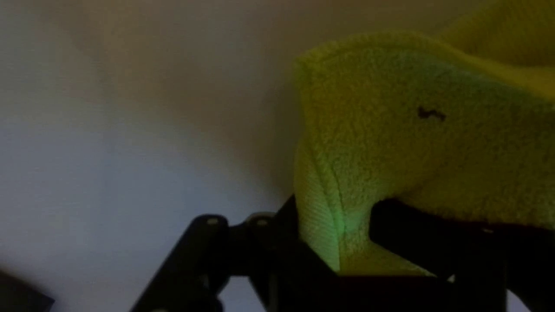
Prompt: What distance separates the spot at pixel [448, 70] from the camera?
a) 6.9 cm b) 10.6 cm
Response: b) 10.6 cm

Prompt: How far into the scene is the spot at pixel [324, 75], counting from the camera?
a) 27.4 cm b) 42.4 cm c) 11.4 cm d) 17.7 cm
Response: c) 11.4 cm

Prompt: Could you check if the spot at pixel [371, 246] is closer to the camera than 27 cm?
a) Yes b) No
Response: a) Yes

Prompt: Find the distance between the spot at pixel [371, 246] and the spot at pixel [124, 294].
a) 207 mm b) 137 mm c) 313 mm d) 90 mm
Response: a) 207 mm

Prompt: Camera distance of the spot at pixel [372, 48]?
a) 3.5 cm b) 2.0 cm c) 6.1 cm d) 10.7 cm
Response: d) 10.7 cm

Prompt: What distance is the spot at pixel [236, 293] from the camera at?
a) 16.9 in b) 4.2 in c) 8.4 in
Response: c) 8.4 in

